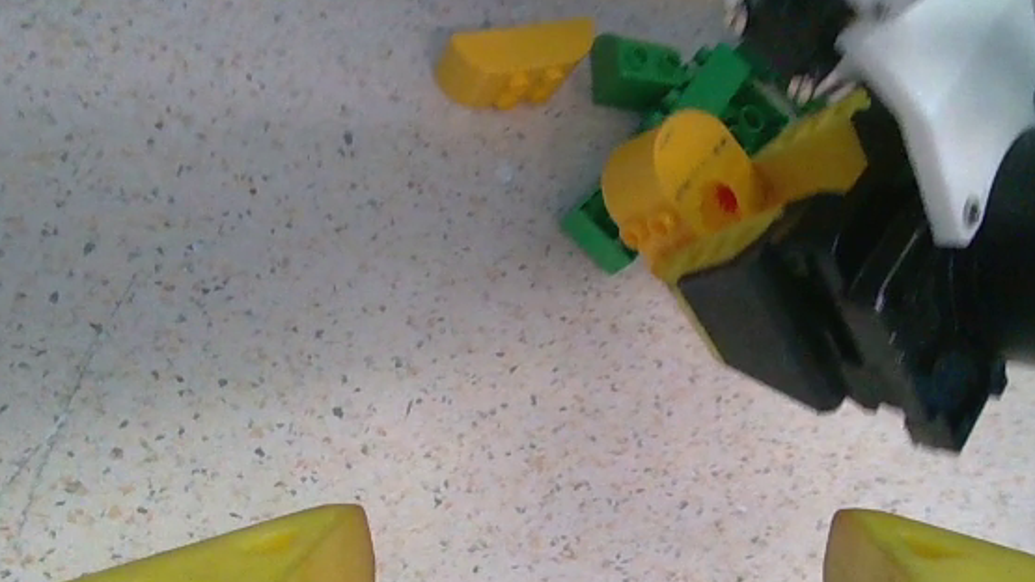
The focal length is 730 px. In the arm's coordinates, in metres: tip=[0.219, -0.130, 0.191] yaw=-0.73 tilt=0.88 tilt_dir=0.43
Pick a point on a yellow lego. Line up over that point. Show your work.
Yellow lego: at (502, 68)
Where the gripper would land: (373, 524)
Gap right in the image ≈ 0.027 m
Gap up in the image ≈ 0.169 m
Image right, in the arm's axes = (cos(yaw), sin(yaw)) = (cos(-0.73), sin(-0.73)) = (0.745, -0.667)
Image up, in the arm's axes = (-sin(yaw), cos(yaw)) = (0.667, 0.745)
Move = gap right × image right + gap up × image up = 0.027 × (0.745, -0.667) + 0.169 × (0.667, 0.745) = (0.133, 0.108) m
New position = tip + move = (0.219, -0.130) + (0.133, 0.108) = (0.352, -0.022) m
Distance to move = √(0.133² + 0.108²) = 0.171 m
Lined up before the move (within 0.02 m)? 0.171 ≥ 0.02, so no
